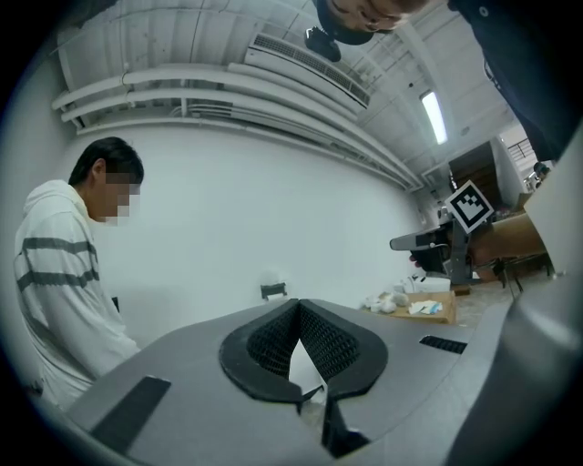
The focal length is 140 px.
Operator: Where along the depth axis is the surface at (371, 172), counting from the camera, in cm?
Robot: 210.2 cm.
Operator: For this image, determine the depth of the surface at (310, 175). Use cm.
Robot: 136.4 cm.
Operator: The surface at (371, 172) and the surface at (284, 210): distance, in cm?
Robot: 194.5 cm.
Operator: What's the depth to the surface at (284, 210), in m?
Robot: 1.118 m.
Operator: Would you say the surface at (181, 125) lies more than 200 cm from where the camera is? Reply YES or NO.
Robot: NO.
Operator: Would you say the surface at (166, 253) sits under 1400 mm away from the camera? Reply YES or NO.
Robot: YES.
